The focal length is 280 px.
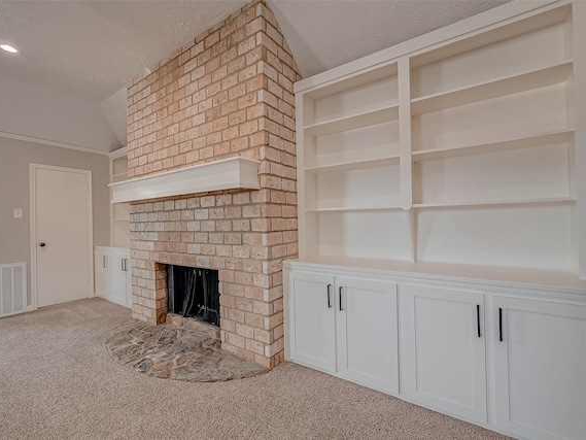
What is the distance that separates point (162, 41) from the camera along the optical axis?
103 inches

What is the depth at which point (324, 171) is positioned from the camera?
2.54 meters

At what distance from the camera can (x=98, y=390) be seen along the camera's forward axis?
6.27 ft

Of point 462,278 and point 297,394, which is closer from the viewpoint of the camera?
point 462,278

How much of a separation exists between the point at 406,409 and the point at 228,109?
8.08ft

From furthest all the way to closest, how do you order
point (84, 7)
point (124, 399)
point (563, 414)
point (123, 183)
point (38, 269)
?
point (38, 269), point (123, 183), point (84, 7), point (124, 399), point (563, 414)

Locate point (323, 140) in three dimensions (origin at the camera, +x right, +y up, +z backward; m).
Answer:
(0.28, 0.73, -2.60)

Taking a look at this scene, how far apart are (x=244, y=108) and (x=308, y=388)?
2101 mm

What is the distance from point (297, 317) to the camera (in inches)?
87.4

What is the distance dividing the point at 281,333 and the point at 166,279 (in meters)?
1.56

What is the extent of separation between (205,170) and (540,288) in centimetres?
214

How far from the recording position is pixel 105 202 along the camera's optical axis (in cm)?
444

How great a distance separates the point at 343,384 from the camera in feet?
6.42

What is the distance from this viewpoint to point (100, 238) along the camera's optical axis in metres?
4.35

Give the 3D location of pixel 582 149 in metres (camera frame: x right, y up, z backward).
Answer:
(1.51, 0.37, -1.49)

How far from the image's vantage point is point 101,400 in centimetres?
180

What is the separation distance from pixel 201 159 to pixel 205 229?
0.62m

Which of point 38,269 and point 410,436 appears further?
point 38,269

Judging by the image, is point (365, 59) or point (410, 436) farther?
point (365, 59)

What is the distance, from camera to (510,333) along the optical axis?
147 centimetres

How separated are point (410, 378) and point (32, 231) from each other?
15.3 feet

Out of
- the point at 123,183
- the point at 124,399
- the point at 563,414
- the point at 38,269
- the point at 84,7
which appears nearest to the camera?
the point at 563,414

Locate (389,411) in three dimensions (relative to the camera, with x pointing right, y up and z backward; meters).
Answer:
(0.57, -1.14, -1.68)
